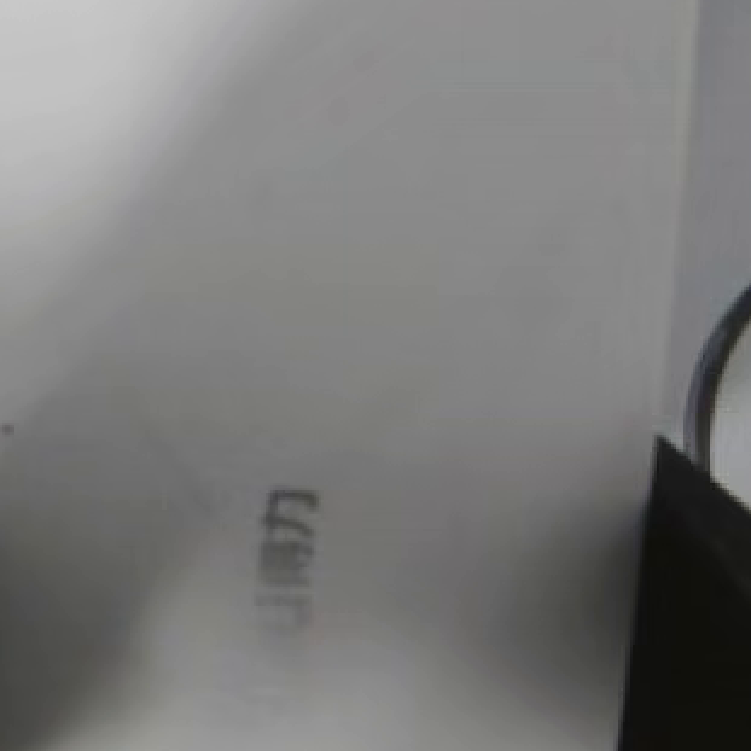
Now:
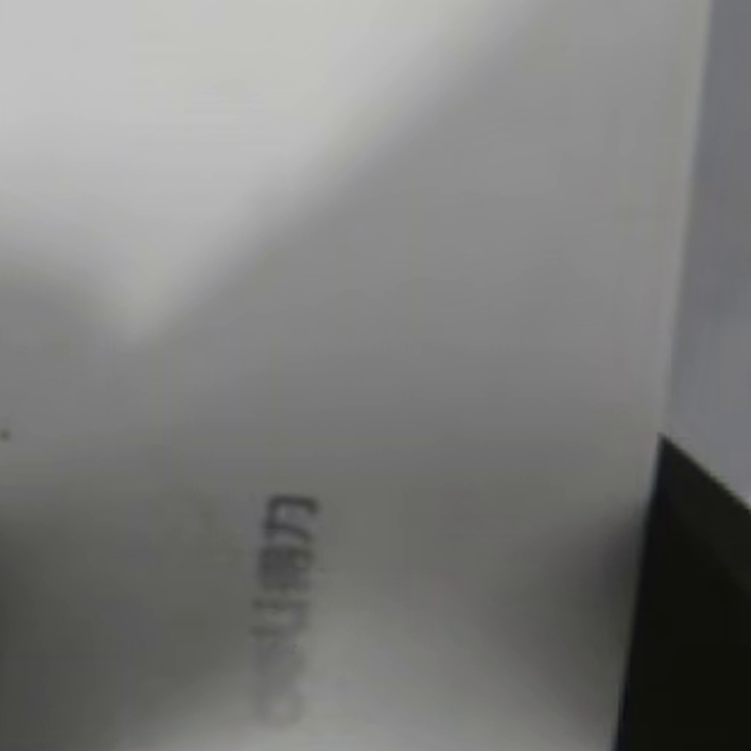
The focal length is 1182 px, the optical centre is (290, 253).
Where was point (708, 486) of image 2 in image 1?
on the gripper
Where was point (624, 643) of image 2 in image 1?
on the gripper
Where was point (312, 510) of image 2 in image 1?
moved
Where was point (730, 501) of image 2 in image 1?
on the gripper
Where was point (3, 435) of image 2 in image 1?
moved
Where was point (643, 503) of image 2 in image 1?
on the gripper
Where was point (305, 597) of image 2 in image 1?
moved
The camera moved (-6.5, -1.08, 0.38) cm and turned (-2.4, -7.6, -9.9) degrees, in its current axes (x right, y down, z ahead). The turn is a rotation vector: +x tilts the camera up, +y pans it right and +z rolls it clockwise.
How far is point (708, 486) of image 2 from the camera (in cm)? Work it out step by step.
Same point in image 1: it moves with the camera, so can't triangulate
Depth by eye ≈ 10.3 cm
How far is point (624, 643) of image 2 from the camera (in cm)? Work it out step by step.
Same point in image 1: it moves with the camera, so can't triangulate
Depth by eye ≈ 10.4 cm
